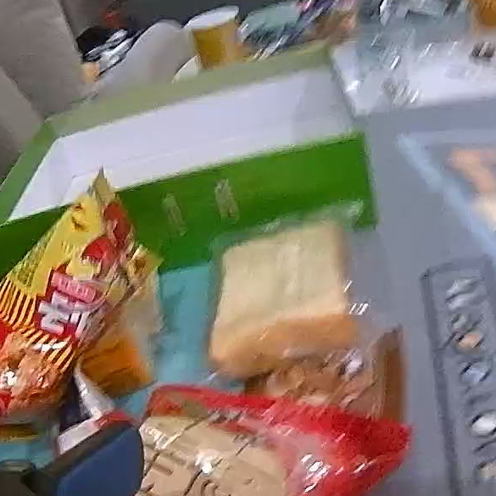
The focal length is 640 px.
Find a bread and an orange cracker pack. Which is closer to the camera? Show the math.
Bread: at (285, 285), depth ≈ 28.7 cm
Orange cracker pack: at (73, 281), depth ≈ 22.3 cm
Depths: 22.3 < 28.7
Closer: orange cracker pack
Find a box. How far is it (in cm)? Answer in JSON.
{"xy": [289, 162], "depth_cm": 33.8}
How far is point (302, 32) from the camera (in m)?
0.938
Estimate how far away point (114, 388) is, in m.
0.287
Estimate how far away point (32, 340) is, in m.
0.219
